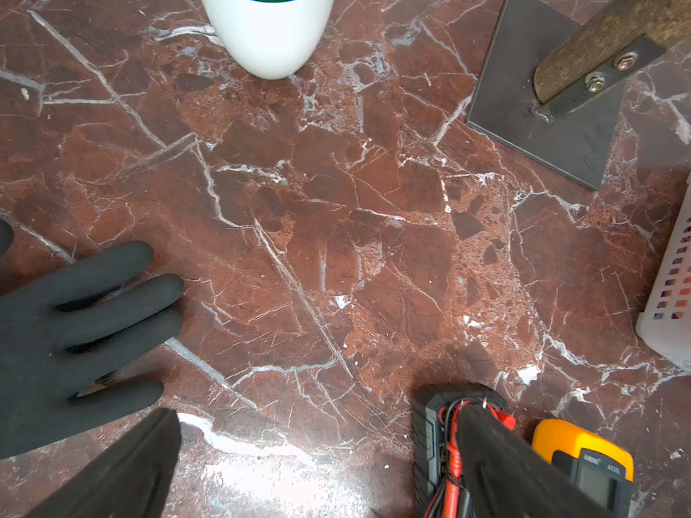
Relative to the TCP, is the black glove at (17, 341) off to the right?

no

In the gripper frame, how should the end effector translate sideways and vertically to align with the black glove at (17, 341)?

left 17.7 cm, down 3.1 cm

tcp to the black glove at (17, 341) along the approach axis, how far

7.0 cm

